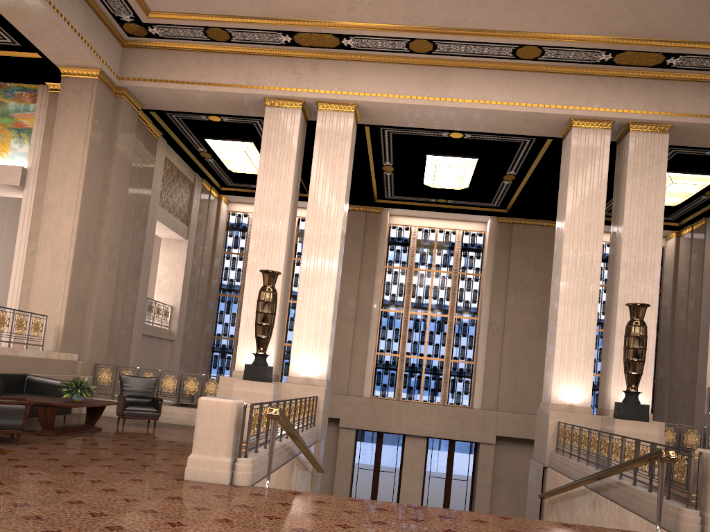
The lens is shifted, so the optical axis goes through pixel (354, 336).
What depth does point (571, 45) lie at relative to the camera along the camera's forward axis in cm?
1049

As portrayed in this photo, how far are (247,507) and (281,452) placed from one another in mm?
2408

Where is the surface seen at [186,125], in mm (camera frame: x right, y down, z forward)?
(-3816, -4793, 13863)

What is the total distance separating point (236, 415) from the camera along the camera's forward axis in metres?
6.00

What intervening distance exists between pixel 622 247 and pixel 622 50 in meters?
3.36

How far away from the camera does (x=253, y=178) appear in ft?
56.5

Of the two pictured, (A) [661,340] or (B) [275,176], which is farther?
(A) [661,340]

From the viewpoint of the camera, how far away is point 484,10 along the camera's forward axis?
9910 mm

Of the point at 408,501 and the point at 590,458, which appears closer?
the point at 590,458

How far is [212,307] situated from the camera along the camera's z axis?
18711 mm

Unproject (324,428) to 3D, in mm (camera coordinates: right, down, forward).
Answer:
(-574, 1720, 11364)

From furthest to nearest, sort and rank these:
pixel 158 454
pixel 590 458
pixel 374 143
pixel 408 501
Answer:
pixel 408 501, pixel 374 143, pixel 590 458, pixel 158 454

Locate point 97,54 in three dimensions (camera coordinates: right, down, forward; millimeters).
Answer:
(-4631, -5069, 10983)

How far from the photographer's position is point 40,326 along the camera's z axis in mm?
10592

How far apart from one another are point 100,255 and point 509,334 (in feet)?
36.7

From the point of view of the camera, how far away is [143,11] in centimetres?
1081

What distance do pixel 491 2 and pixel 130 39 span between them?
6.86 meters

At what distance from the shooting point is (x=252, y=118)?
13144 millimetres

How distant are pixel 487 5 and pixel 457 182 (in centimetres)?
567

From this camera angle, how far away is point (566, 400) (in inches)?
429

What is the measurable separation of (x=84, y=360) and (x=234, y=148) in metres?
6.21

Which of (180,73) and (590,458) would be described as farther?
(180,73)

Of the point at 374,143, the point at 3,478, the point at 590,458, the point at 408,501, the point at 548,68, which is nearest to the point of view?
the point at 3,478
